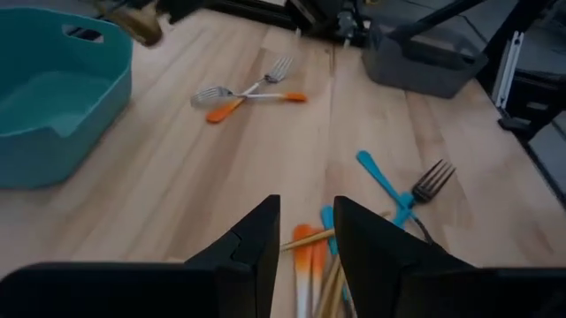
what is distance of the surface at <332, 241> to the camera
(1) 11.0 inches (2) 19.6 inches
(1)
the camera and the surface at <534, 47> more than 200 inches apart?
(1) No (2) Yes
(1)
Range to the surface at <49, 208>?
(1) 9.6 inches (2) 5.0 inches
(1)
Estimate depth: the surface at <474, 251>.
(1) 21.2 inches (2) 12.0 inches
(2)
